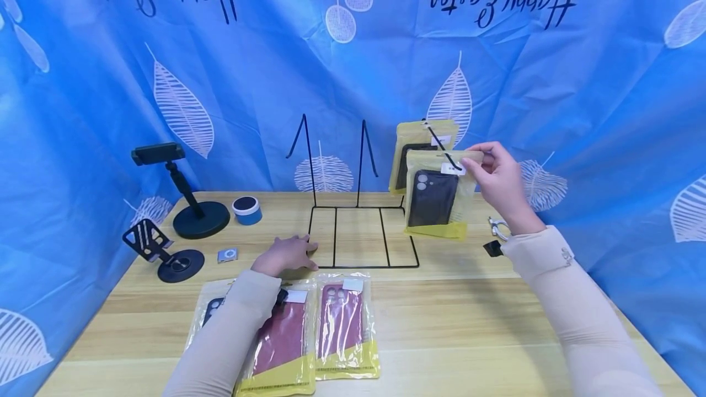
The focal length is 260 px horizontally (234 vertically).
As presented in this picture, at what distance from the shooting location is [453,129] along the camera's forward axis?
0.52m

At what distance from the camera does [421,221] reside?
50.5cm

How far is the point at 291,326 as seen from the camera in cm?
45.5

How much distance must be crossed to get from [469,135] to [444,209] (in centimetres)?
30.7

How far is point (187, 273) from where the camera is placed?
0.54 m

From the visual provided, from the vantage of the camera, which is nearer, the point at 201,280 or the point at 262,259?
the point at 262,259

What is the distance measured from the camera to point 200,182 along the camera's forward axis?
754mm

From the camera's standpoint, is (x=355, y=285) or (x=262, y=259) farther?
(x=355, y=285)

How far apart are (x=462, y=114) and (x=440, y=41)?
0.19 meters

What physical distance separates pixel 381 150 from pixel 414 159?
0.806 feet

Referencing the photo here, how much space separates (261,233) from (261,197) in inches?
6.11

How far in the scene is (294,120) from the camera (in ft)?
2.00

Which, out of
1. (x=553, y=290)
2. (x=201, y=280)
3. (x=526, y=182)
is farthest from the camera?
(x=526, y=182)

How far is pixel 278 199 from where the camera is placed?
74.2 cm

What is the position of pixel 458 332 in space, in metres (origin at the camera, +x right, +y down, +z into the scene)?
(0.189, 0.267, 0.461)

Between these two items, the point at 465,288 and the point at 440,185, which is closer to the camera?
the point at 440,185

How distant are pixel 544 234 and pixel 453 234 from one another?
0.16 m

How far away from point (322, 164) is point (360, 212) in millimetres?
182

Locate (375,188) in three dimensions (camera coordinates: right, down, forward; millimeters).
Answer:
(67, -34, 793)

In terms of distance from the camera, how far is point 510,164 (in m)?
0.38

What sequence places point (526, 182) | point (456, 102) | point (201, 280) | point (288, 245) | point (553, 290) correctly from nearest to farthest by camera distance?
point (553, 290) → point (288, 245) → point (201, 280) → point (456, 102) → point (526, 182)

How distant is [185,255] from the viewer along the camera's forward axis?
1.848 feet

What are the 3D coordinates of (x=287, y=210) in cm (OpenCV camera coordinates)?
(-18.2, 3.6, 70.7)
